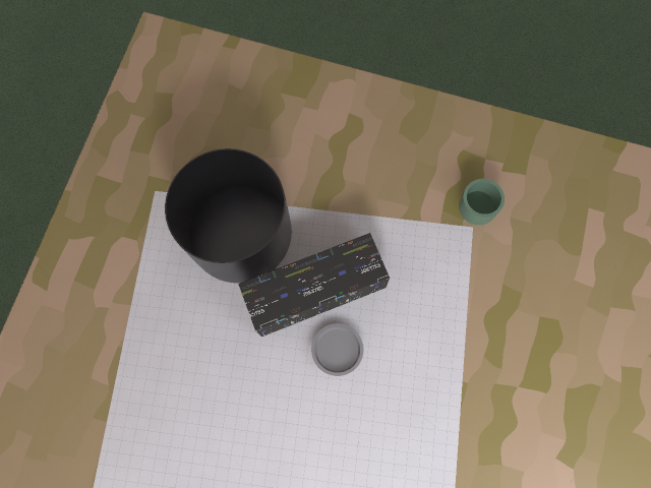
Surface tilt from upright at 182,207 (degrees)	0 degrees
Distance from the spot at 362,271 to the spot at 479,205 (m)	0.203 m
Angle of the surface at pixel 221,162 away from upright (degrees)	0 degrees
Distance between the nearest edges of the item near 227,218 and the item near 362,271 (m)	0.011 m
